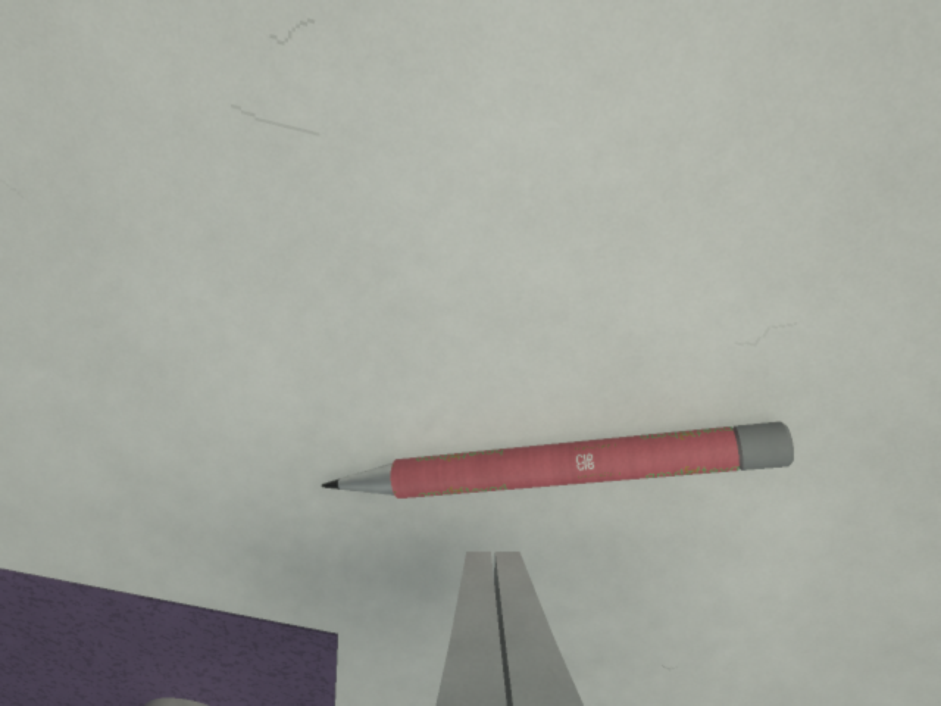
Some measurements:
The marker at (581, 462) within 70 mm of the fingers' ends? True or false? True
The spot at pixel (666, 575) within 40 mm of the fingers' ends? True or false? False
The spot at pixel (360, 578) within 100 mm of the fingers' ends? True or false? True
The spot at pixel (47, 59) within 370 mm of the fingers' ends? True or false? True
